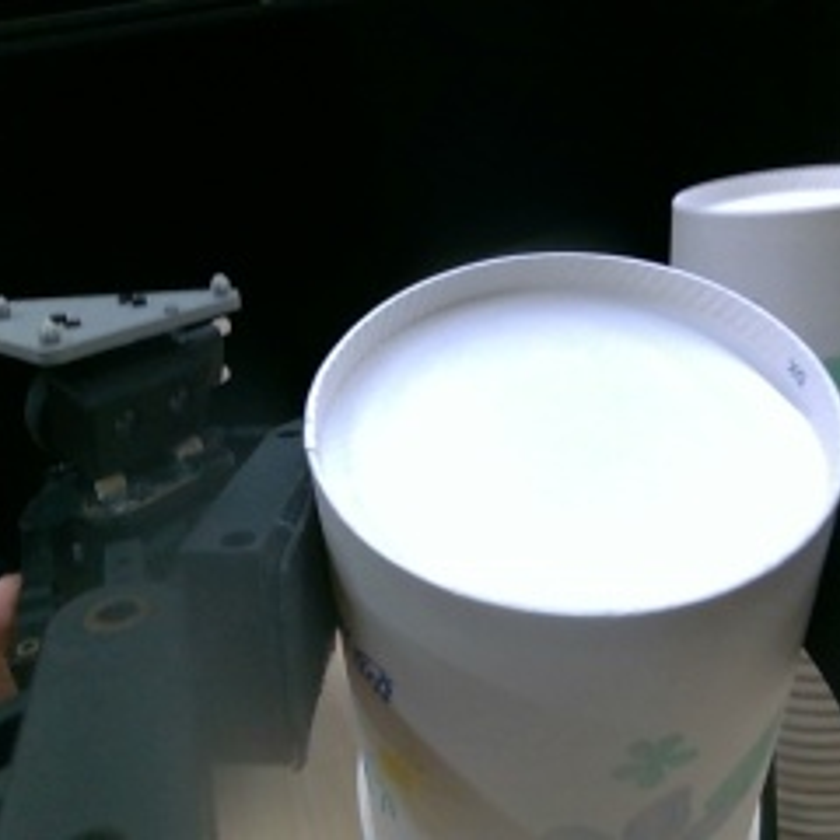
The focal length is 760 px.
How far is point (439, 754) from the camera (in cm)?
7.4
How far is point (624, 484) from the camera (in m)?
0.076
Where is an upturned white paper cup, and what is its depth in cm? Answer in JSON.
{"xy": [582, 456], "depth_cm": 7.9}
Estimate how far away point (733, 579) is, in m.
0.064
